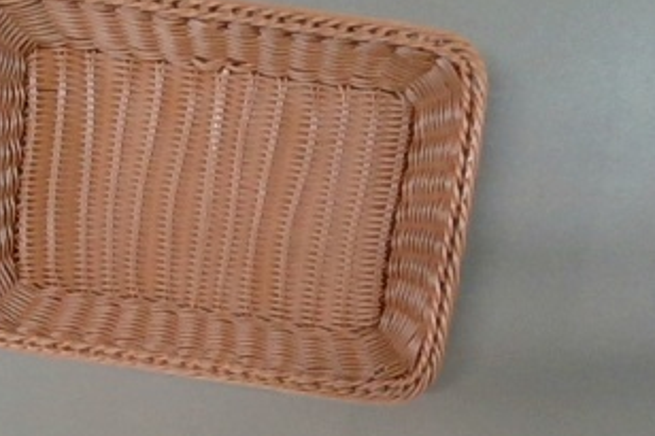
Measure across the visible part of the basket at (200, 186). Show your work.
Physical span ≈ 24.2 cm
Opposite edges: (174, 370), (229, 0)
Span in pixels = √((229 - 174)² + (370 - 0)²) = 374 px
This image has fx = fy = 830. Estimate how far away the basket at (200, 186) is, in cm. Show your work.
Depth = focal length × physical span / span in pixels = 830 × 24.2 / 374 = 53.7 cm
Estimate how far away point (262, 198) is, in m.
0.595
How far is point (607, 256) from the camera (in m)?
0.600
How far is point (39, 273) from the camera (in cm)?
61.0
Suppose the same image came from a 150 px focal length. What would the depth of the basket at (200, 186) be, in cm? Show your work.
Depth = focal length × physical span / span in pixels = 150 × 24.2 / 374 = 9.7 cm
